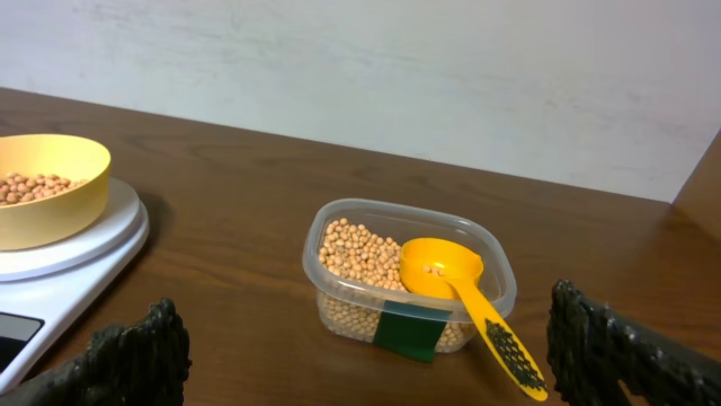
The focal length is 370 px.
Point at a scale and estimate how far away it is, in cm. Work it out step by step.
Pixel: (56, 275)
Endpoints: (22, 251), (85, 308)
Size in the image = sqrt((85 - 22)^2 + (308 - 251)^2) = 85 px
Physical size: about 6.1 cm
Distance = focal length * physical size / size in the image = 370 * 6.1 / 85 = 26.6 cm
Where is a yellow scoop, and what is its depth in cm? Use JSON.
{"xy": [439, 277], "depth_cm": 26.4}
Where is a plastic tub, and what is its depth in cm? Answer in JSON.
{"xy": [403, 223], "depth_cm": 33.4}
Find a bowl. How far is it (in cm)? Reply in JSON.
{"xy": [43, 220], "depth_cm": 25.2}
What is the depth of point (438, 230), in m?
0.333
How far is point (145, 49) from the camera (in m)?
0.554
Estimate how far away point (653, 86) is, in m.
0.540
